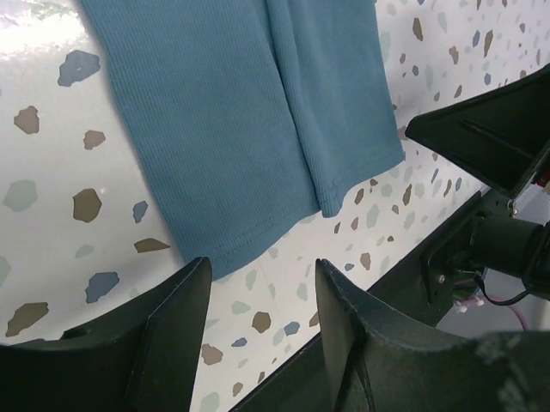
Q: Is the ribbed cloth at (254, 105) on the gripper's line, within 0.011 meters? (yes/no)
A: no
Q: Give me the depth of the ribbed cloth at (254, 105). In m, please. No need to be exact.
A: 0.19
